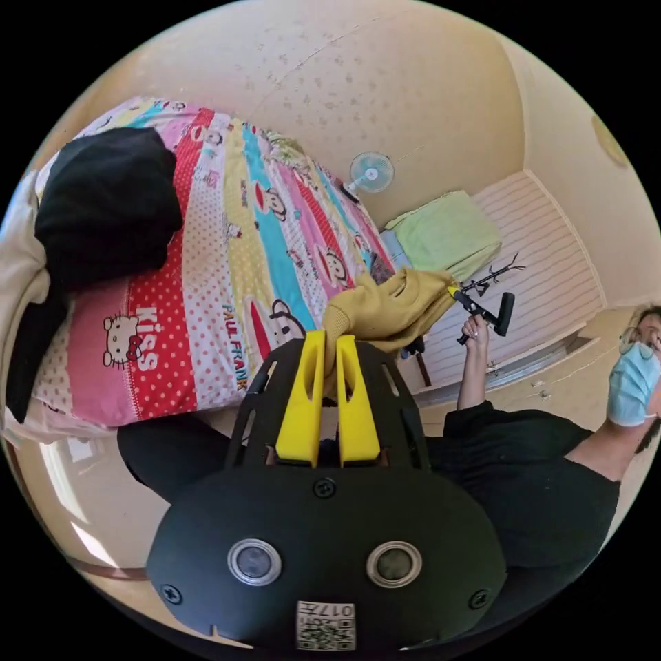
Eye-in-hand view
(1) Estimate how far the point at (317, 266) lies from the point at (475, 210) in the physical scene.
Solution: 211.2 cm
(2) Give the 3D distance separating the point at (401, 253) and the point at (418, 189).
Solution: 73.1 cm
(3) Checking: how far is the point at (282, 177) from my camera right now?
Solution: 67.8 cm
(4) Check whether the point at (418, 189) lies at a greater depth than the point at (317, 266).
Solution: yes
(5) Estimate the camera's range to the point at (475, 210).
Solution: 146.1 cm
(6) depth of the point at (401, 253)
Solution: 190.4 cm
